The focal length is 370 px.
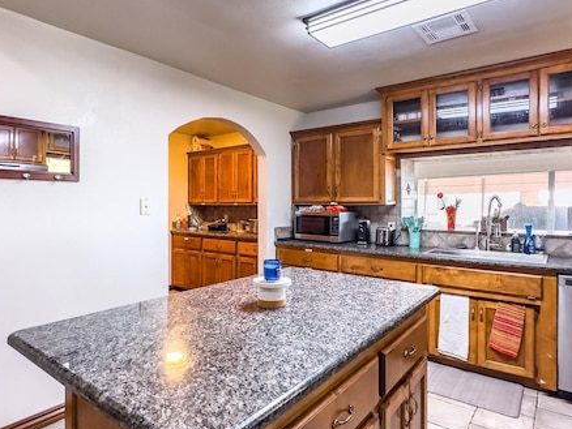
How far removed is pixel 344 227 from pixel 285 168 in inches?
35.8

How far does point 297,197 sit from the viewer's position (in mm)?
4020

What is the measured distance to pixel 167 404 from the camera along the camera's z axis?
0.73 metres

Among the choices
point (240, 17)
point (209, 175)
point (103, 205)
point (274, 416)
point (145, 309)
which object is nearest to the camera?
point (274, 416)

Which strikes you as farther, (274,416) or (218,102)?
(218,102)

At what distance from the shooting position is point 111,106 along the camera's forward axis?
243cm

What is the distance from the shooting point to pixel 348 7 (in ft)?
6.21

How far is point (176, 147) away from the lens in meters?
5.47

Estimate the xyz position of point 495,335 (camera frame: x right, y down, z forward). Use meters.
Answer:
(1.46, 0.84, 2.63)

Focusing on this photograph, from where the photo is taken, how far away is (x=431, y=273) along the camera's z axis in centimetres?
288

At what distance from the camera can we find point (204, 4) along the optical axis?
1.90 meters

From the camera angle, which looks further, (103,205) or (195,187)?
(195,187)

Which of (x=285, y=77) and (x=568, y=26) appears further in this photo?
(x=285, y=77)

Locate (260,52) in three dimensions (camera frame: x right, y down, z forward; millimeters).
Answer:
(-172, -1095, 2504)

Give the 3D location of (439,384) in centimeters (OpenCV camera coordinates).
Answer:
(108, 119, 266)

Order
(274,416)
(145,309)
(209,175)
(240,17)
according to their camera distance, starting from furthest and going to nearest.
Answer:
(209,175) → (240,17) → (145,309) → (274,416)

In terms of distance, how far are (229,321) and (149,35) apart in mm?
1871

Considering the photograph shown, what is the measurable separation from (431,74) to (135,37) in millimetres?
2182

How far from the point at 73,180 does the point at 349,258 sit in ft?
7.19

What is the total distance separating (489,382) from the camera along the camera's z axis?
266 centimetres

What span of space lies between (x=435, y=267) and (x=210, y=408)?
251cm

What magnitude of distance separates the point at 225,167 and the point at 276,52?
271cm

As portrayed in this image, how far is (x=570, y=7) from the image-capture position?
1.92 meters
